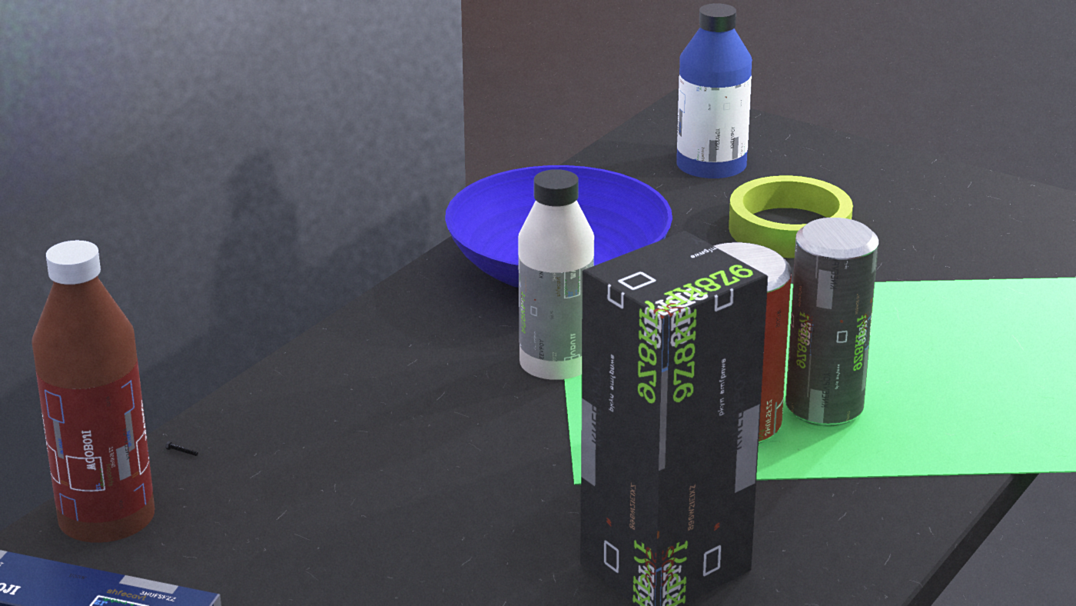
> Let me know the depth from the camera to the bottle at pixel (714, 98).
Estimated at 167 cm.
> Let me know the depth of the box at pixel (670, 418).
Estimated at 114 cm.
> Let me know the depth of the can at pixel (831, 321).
Estimated at 133 cm.
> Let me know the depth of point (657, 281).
Estimated at 113 cm.
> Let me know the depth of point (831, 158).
Estimated at 174 cm.
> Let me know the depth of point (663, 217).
Estimated at 156 cm.
